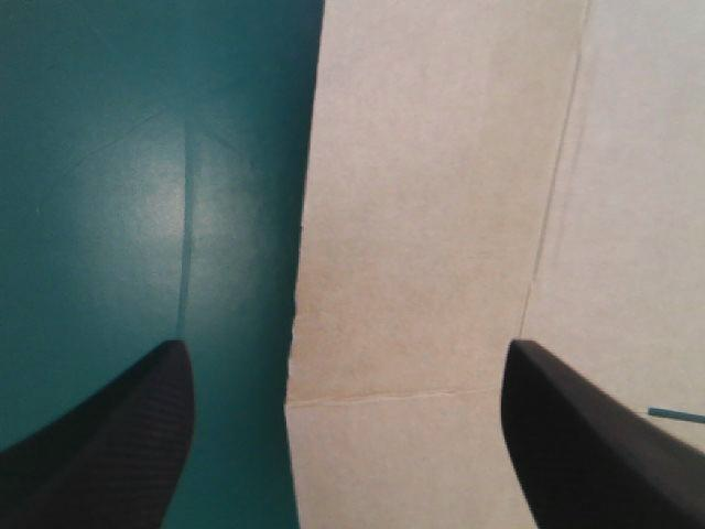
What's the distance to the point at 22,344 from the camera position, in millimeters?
254 mm from the camera.
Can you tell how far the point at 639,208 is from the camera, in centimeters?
Close to 22.1 cm.
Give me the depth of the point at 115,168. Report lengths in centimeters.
Its depth is about 23.5 cm.
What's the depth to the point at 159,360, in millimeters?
I'd estimate 103 mm.
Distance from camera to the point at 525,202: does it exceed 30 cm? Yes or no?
no
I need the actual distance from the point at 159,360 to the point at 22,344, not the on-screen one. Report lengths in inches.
Roughly 7.5 in.
